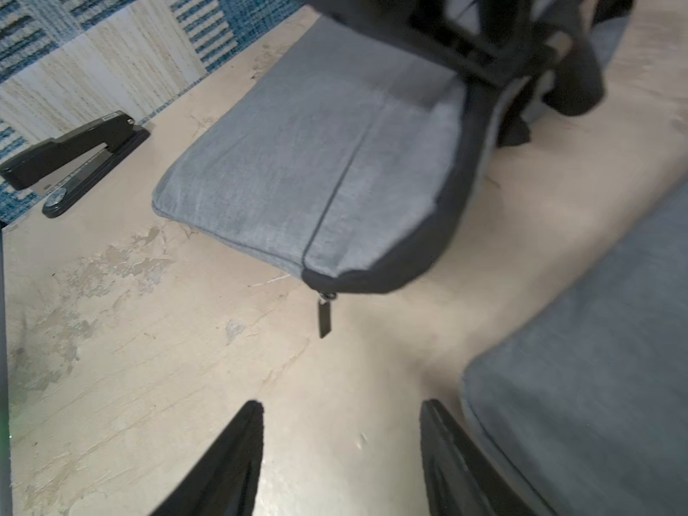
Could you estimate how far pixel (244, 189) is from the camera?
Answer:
Approximately 19.1 cm.
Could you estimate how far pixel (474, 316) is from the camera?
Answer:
Approximately 17.7 cm.
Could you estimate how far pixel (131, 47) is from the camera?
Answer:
Approximately 40.7 cm.
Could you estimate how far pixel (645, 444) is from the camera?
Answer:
Approximately 11.1 cm.
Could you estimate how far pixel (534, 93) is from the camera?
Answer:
Approximately 13.6 cm.
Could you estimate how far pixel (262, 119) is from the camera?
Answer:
Approximately 24.1 cm.
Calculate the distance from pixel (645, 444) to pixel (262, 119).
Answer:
Approximately 28.4 cm.
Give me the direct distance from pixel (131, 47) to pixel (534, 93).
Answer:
Approximately 52.0 cm.
